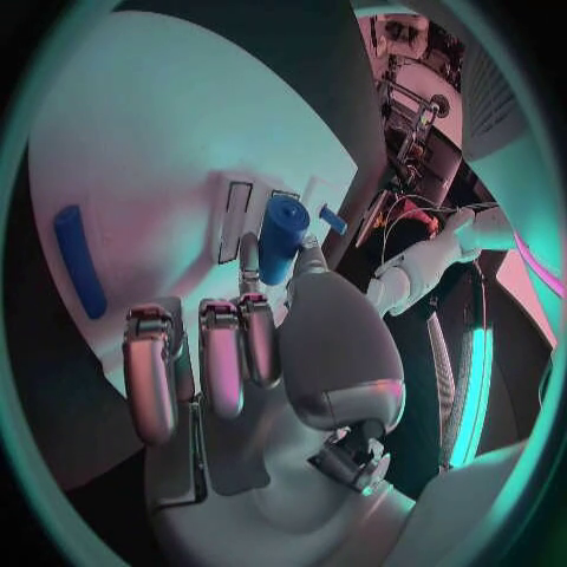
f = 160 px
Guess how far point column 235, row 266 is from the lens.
That's 0.159 meters.
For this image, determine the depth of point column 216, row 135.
Point column 216, row 135 sits about 0.074 meters away.
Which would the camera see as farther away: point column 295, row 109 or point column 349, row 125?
Point column 349, row 125 is deeper.
